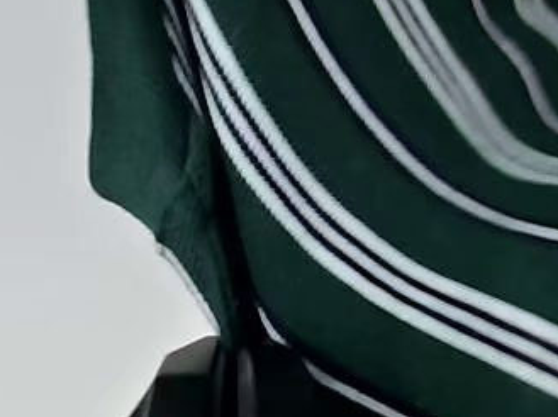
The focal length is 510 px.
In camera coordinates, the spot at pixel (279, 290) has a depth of 9.7 cm.
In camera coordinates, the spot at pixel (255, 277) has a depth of 9.7 cm.
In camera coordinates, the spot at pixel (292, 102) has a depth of 11.6 cm.
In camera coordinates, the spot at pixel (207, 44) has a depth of 11.5 cm.
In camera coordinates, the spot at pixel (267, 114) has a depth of 11.2 cm.
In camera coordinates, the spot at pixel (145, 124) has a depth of 10.8 cm.
